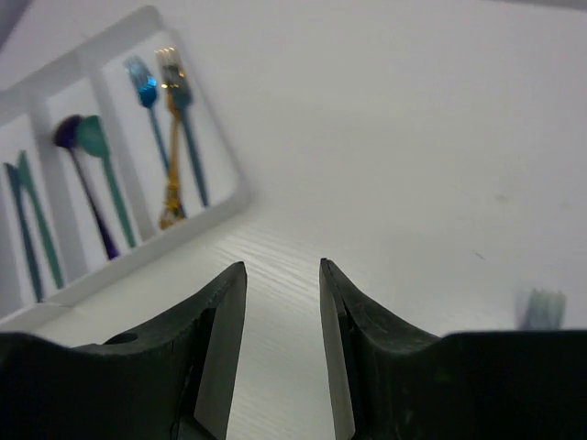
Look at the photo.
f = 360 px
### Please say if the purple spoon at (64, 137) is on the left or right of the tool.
Left, as far as I can tell.

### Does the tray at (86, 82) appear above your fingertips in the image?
Yes.

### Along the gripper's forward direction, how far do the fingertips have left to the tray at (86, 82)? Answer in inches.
It's 12.5 inches.

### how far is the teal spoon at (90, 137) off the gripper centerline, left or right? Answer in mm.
Close to 210 millimeters to the left.

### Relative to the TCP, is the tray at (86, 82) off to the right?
no

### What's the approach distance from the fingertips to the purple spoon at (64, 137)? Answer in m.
0.242 meters in the pointing direction.

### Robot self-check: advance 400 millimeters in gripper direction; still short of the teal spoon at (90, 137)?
no

